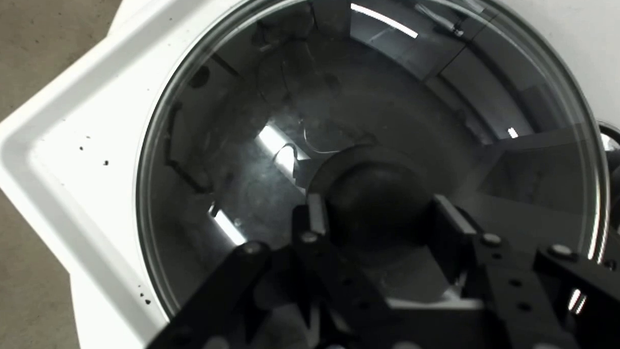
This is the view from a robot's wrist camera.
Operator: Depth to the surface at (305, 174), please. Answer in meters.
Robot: 0.201 m
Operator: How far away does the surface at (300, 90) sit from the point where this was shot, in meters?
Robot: 0.203 m
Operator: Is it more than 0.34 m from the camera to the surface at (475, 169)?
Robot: nope
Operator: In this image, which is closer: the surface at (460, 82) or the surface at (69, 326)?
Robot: the surface at (460, 82)
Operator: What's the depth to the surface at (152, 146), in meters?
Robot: 0.201 m
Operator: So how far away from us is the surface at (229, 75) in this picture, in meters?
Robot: 0.204 m
